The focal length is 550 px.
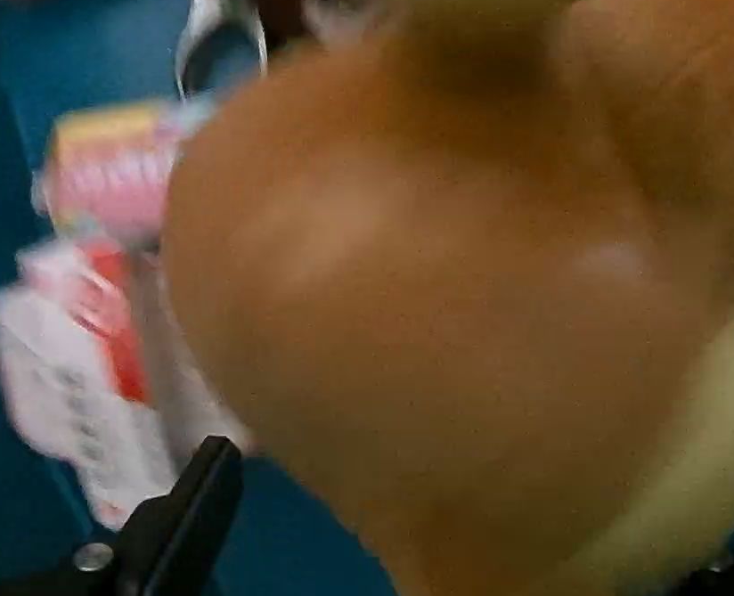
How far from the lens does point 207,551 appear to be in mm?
97

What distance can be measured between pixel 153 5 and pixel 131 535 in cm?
24.3

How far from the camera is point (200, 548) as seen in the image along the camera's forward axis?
9.4 centimetres

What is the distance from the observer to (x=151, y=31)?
23.0 centimetres

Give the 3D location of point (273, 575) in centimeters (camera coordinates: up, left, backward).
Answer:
(-15.7, 5.5, -28.0)

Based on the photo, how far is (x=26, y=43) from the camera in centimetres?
23.4

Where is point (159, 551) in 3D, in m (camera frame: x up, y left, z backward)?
(-0.043, 0.036, -0.082)

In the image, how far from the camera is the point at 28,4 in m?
0.227

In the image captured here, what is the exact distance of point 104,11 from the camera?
9.05 inches

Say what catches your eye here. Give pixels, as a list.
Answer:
- brown plush bear (491,237)
- metal ring (206,35)

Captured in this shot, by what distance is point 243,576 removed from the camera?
0.281 m

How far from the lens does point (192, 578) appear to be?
0.088 metres

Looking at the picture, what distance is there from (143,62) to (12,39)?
9.7 centimetres

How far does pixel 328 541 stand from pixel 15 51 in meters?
0.320
